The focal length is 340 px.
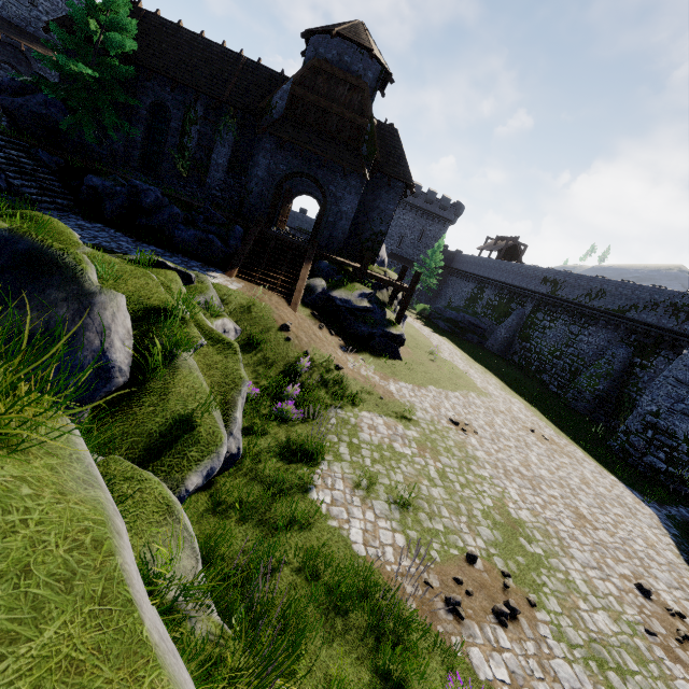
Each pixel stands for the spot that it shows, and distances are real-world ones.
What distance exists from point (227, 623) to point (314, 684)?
1273mm

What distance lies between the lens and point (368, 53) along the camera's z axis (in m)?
20.8

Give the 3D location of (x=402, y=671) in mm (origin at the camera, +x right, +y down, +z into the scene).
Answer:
(738, 4186, 4414)

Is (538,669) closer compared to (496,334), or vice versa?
(538,669)

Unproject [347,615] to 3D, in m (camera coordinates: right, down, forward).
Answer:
(0.04, 4.04, 5.14)

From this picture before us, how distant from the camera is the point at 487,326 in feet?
139

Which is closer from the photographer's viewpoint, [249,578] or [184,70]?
[249,578]

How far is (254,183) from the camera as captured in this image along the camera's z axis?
19.5 metres

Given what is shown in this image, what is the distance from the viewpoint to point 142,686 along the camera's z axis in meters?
1.44

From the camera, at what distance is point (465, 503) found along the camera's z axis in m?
9.15

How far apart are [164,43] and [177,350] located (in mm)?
23581

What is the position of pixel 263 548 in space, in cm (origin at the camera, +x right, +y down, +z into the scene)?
(-127, 320, 540)

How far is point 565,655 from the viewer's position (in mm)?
6016

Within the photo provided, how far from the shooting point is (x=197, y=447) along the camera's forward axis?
576 centimetres

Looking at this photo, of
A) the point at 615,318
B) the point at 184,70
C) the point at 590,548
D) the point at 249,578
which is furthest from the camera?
the point at 615,318

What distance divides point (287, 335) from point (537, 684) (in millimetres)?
10854

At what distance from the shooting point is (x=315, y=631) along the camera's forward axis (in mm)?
4781

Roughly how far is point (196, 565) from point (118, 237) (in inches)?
546

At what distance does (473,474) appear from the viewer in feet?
35.3

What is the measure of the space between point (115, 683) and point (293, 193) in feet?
106

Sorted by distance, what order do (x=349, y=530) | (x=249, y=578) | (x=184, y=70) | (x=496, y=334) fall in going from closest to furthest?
(x=249, y=578), (x=349, y=530), (x=184, y=70), (x=496, y=334)

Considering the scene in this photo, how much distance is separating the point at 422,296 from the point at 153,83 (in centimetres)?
4607

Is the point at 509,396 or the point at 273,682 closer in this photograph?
the point at 273,682
